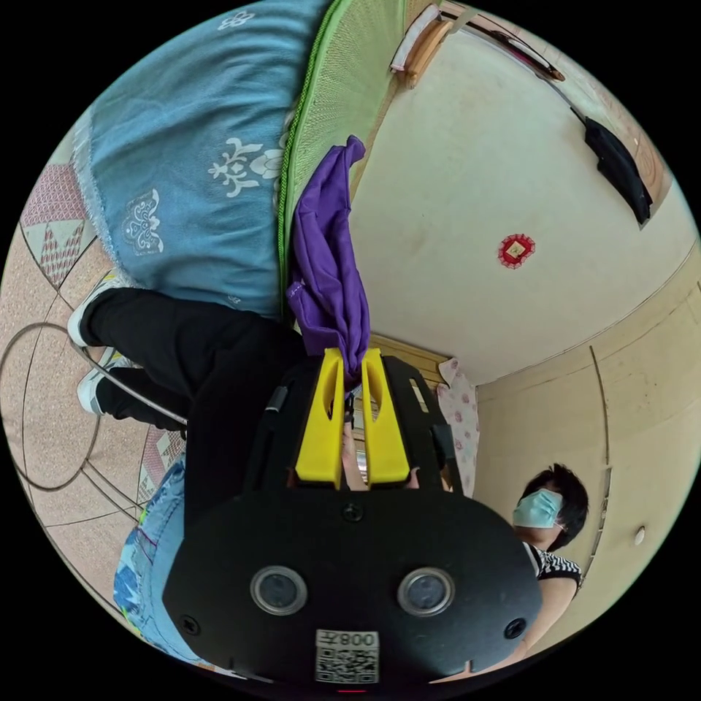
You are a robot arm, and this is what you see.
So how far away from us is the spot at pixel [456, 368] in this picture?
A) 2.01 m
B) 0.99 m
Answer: A
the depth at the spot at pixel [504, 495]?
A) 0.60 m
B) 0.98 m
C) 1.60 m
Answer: C
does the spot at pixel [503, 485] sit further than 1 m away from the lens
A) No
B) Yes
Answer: B
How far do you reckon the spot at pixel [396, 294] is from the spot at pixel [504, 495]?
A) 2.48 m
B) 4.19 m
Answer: A
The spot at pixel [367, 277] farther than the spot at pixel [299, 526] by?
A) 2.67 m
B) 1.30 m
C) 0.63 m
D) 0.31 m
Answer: B
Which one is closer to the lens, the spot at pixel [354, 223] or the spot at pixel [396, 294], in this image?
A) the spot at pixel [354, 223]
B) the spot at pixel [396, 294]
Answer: A
